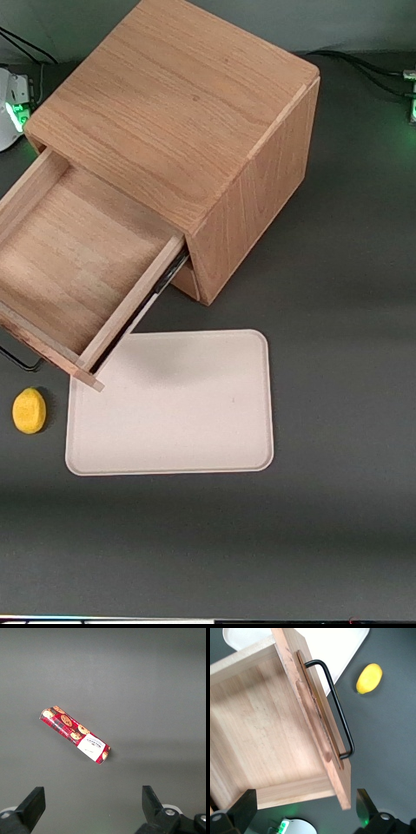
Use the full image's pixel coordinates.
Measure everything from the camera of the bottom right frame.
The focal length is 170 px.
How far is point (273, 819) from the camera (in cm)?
77.5
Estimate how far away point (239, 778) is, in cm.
41.2
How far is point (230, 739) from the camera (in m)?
0.375
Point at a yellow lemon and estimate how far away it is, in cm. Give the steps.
Position in the image: (369, 678)
Opposite edges: (359, 674), (378, 684)
Span in pixels = sqrt((378 - 359)**2 + (684 - 674)**2) = 21 px
Actual span ~ 5.6 cm
Depth = focal length * actual span / span in pixels = 170 * 5.6 / 21 = 45.3 cm
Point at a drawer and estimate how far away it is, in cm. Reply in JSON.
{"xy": [261, 729], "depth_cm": 35.2}
